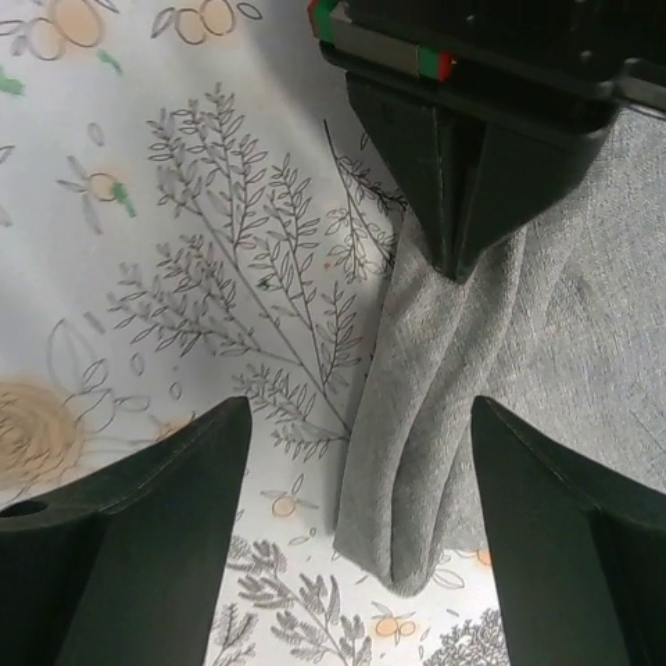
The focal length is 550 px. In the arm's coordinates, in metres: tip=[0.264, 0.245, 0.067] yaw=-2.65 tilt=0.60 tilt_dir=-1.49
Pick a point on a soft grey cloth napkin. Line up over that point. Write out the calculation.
Soft grey cloth napkin: at (636, 322)
Going straight down, the gripper lands at: (324, 349)
Gap right in the image ~ 0.132 m
Gap up in the image ~ 0.000 m
Image right, in the arm's axes = (cos(yaw), sin(yaw)) = (cos(-2.65), sin(-2.65)) = (-0.882, -0.472)
Image up, in the arm's axes = (-sin(yaw), cos(yaw)) = (0.472, -0.882)
Move = gap right * image right + gap up * image up = 0.132 * (-0.882, -0.472) + 0.000 * (0.472, -0.882) = (-0.116, -0.062) m
Goal = tip + move = (0.264, 0.245) + (-0.116, -0.062) = (0.148, 0.183) m
Distance to move = sqrt((-0.116)**2 + (-0.062)**2) = 0.132 m
Lined up to begin with (within 0.02 m)? 0.132 >= 0.02, so no
